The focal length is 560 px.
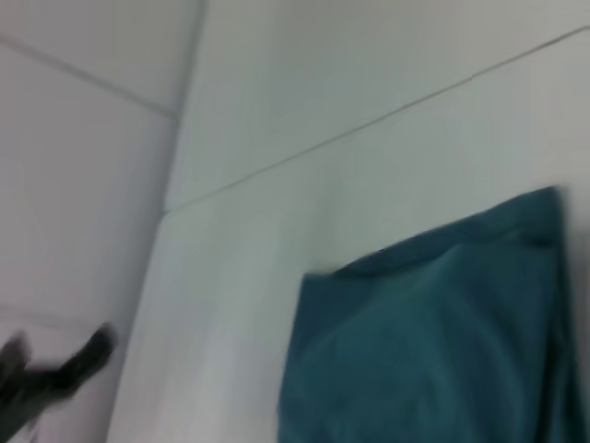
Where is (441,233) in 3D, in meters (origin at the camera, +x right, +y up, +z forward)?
(0.105, -0.008, 0.419)

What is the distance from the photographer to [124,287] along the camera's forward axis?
0.959 meters

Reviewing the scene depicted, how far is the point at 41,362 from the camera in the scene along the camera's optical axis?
0.873 meters

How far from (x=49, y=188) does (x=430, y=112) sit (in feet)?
2.192

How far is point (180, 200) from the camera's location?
0.878 metres

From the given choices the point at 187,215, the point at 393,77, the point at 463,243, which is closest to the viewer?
the point at 463,243

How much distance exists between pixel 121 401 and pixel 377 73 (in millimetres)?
609

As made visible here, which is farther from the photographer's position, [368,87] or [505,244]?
[368,87]

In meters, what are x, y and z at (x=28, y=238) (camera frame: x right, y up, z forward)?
(-0.424, -0.024, 0.879)

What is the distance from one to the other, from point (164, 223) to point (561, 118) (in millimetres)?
663

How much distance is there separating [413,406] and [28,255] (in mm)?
705

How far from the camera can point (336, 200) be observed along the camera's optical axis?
0.551m

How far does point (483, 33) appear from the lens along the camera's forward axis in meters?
0.457

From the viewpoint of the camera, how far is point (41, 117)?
90.6cm

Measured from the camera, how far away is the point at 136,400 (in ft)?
2.625

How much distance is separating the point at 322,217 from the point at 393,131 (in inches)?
4.43

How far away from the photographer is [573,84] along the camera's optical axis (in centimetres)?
37.6

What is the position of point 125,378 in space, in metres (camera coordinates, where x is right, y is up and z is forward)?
(-0.264, -0.235, 0.852)

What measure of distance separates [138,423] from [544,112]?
0.651 meters

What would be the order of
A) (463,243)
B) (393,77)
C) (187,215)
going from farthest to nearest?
1. (187,215)
2. (393,77)
3. (463,243)

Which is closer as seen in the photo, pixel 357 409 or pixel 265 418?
pixel 357 409

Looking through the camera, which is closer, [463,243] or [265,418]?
[463,243]

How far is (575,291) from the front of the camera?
13.15 inches
